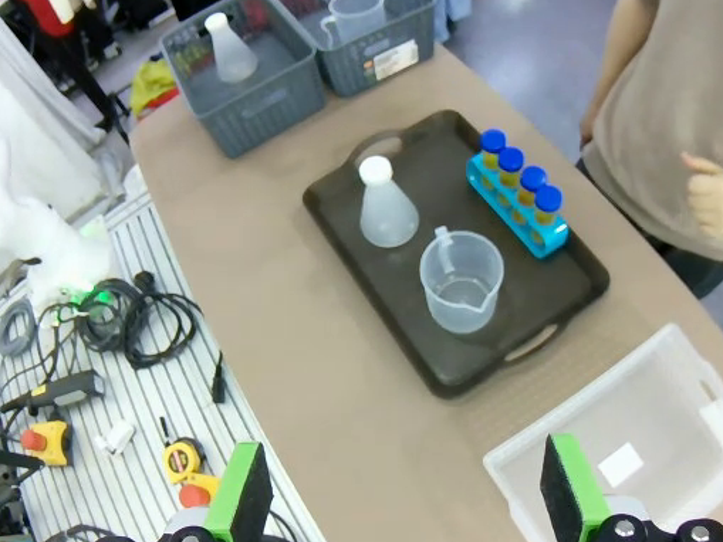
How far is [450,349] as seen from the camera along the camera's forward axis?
0.656 m

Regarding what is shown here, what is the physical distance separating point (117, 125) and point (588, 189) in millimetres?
2072

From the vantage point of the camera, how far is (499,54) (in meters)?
2.109

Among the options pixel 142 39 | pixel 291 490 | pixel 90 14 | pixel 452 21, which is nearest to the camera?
pixel 291 490

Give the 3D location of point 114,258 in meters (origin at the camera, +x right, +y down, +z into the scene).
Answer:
(-0.525, -0.031, 1.013)

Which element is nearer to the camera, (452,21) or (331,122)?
(331,122)

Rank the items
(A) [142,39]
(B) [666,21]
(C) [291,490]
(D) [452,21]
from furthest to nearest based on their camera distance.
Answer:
(A) [142,39] > (D) [452,21] > (C) [291,490] > (B) [666,21]

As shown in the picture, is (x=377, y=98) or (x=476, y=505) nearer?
(x=476, y=505)

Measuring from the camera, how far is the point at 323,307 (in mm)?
722

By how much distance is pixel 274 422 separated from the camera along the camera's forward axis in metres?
0.662

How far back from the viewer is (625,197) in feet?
2.538

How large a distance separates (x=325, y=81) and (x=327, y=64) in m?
0.101

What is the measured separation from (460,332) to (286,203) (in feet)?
1.138

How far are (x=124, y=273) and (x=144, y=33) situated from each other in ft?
7.703

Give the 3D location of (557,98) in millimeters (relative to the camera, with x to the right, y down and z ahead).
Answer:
(797, -726, 1952)

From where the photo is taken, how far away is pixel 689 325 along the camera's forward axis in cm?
60.4

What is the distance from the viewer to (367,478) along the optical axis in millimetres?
607

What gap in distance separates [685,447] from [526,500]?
0.723ft

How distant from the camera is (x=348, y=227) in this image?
2.514ft

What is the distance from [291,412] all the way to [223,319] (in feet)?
0.587

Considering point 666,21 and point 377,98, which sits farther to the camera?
point 377,98

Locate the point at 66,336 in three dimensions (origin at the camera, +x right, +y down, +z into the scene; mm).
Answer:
(-598, 123, 919)

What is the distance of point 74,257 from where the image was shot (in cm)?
90.6
